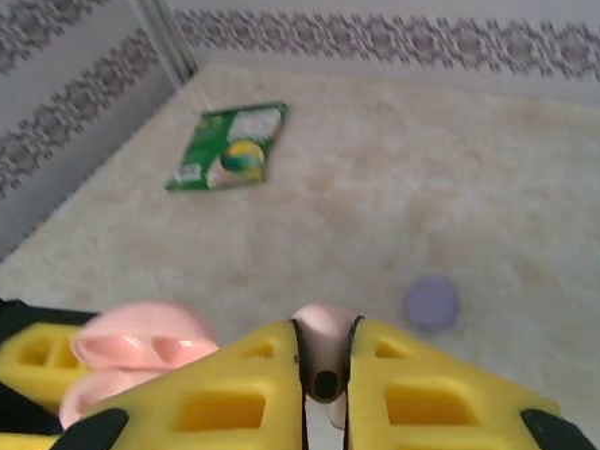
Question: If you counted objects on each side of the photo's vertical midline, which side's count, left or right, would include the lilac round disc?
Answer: right

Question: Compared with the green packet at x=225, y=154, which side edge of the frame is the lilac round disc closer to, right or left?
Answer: right

